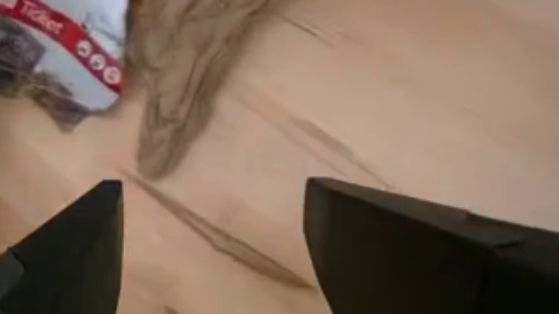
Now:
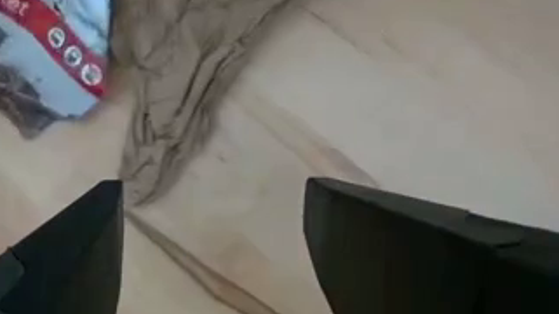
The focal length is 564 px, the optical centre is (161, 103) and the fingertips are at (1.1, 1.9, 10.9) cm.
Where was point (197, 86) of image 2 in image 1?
[195, 79]
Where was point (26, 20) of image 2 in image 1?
[60, 36]
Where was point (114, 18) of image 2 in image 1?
[128, 30]
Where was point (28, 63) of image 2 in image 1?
[63, 70]
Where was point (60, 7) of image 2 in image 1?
[86, 25]
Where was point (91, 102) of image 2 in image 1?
[113, 97]
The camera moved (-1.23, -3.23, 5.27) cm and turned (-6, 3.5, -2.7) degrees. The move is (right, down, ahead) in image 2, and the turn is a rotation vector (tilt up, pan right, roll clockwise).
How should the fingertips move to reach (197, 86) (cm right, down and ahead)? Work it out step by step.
In image 1: (195, 79)
Lens distortion: small
Corrected for the turn = (195, 79) rotated by (6, -3.5, 2.7) degrees = (163, 20)
Parallax in y = 20 - 86 = -66 px
Pixels from centre = 20 - 103 = -83 px
Depth = (focal length · move down - pixels from centre · move ahead) / parallax = (564 · (-3.23) - (-83) · 5.27) / (-66) = (-1821.72 - (-437.41)) / (-66) = -1384.31 / (-66) = 21.0 cm
Right of the camera = (x - centre x) · depth / focal length = (197 - 161) · 21.0 / 564 = 1.3 cm
Down from the camera = (y - centre y) · depth / focal length = (86 - 103) · 21.0 / 564 = -0.6 cm
From the fingertips = (right, down, depth) - fingertips = (1.3, -0.6, 21.0) - (1.1, 1.9, 10.9) = (0.2, -2.5, 10.1) cm
Between the fingers? no
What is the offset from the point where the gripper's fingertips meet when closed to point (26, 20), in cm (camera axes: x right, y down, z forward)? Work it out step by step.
In image 1: (60, 36)
Lens distortion: small
Corrected for the turn = (60, 36) rotated by (6, -3.5, 2.7) degrees = (27, -32)
Parallax in y = -32 - 20 = -52 px
Pixels from centre = -32 - 103 = -135 px
Depth = (focal length · move down - pixels from centre · move ahead) / parallax = (564 · (-3.23) - (-135) · 5.27) / (-52) = (-1821.72 - (-711.45)) / (-52) = -1110.27 / (-52) = 21.4 cm
Right of the camera = (x - centre x) · depth / focal length = (26 - 161) · 21.4 / 564 = -5.1 cm
Down from the camera = (y - centre y) · depth / focal length = (20 - 103) · 21.4 / 564 = -3.1 cm
From the fingertips = (right, down, depth) - fingertips = (-5.1, -3.1, 21.4) - (1.1, 1.9, 10.9) = (-6.2, -5.0, 10.5) cm
Between the fingers? no
